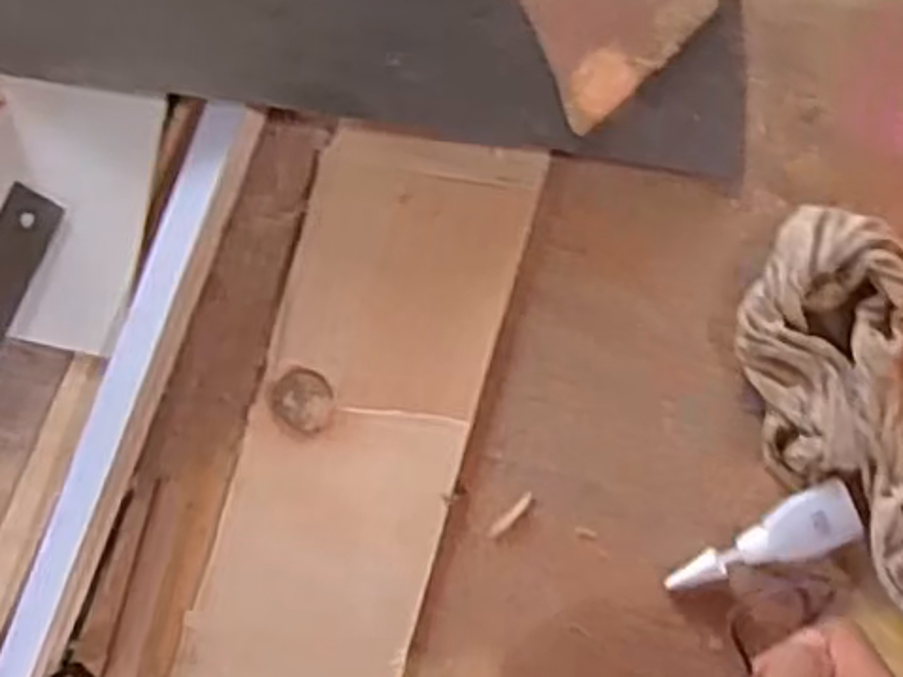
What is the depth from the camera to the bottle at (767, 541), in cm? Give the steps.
Edge pixels: (665, 589), (856, 505)
Actual size across the line of sight ≈ 10.8 cm
Apparent size = √((856 - 665)² + (589 - 505)²) = 209 px
Focal length ≈ 1070 px
Depth = focal length × actual size / apparent size = 1070 × 10.8 / 209 = 55.3 cm
